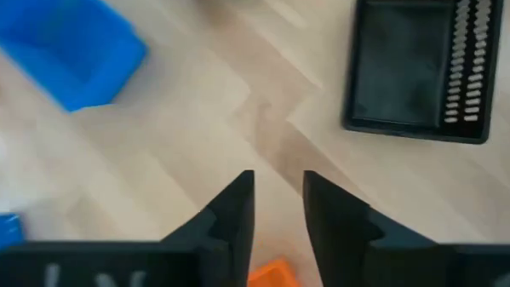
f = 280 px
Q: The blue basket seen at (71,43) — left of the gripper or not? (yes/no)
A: yes
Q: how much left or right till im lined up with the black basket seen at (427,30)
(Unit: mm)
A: 163 millimeters right
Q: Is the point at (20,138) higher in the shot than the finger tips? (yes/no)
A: yes
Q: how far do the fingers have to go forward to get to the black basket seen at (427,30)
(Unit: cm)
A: 19.8 centimeters
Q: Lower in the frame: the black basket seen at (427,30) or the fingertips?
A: the fingertips
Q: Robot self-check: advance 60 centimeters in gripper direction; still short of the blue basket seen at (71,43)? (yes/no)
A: no
